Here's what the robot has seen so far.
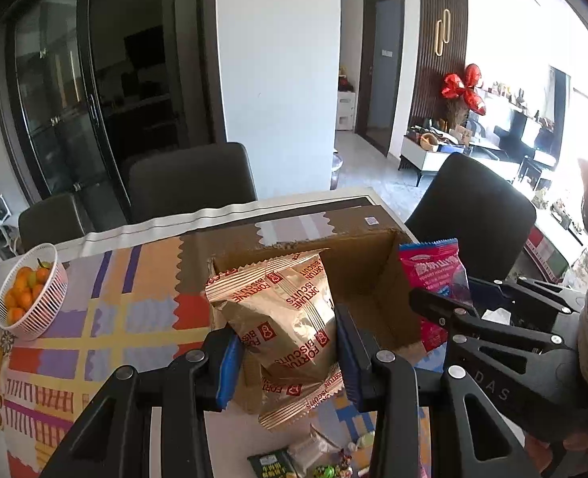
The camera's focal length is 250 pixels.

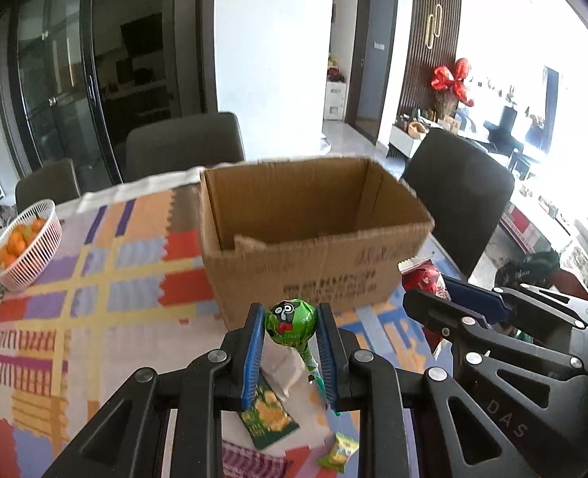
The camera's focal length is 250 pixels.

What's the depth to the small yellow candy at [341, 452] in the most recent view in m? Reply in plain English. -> Its depth is about 0.18 meters.
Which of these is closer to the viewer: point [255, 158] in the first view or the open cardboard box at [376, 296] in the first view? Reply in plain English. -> I'd say the open cardboard box at [376, 296] in the first view.
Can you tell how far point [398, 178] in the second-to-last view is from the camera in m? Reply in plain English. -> Point [398, 178] in the second-to-last view sits about 2.32 meters away.
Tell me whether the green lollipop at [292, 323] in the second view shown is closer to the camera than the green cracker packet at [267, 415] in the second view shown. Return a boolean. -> true
